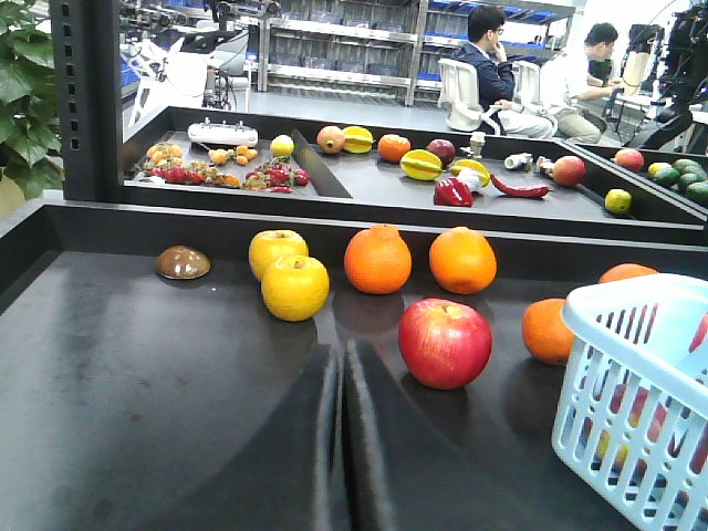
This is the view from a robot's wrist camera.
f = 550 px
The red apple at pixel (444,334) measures 9.5 cm across.
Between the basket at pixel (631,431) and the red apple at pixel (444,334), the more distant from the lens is the red apple.
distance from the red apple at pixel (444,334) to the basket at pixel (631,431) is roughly 18.2 cm
